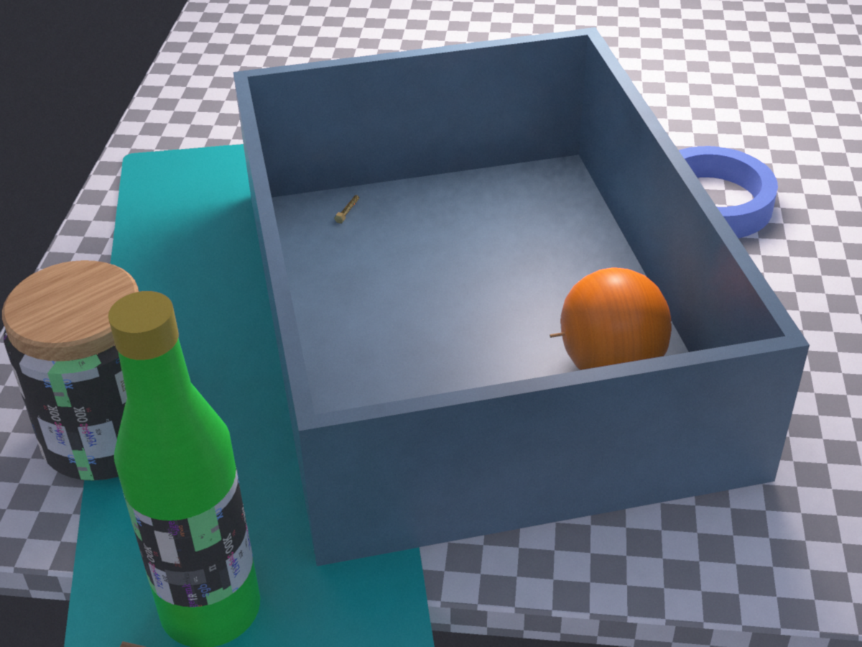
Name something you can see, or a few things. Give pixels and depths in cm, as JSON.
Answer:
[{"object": "bolt", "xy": [343, 214], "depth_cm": 99.1}]

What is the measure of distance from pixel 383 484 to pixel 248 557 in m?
0.087

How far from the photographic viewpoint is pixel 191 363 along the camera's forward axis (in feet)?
2.870

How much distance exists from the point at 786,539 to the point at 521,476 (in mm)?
174

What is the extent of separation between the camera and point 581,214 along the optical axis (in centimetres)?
99.7

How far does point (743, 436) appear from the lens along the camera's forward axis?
0.743 meters

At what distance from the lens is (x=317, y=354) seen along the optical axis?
34.46 inches

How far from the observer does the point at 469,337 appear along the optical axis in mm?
886

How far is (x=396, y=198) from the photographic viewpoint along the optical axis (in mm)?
1019

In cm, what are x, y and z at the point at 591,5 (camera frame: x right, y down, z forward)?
(17.2, -34.0, 128.5)

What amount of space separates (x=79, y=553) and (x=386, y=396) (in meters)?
0.229

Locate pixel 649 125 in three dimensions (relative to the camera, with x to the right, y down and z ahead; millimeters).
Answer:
(160, -145, 881)

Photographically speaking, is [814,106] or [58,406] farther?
[814,106]

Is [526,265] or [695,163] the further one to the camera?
[695,163]

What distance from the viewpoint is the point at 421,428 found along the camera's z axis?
676 millimetres

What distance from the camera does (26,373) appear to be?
729 millimetres

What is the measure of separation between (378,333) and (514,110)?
25.3 cm

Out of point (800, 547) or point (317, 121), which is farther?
point (317, 121)
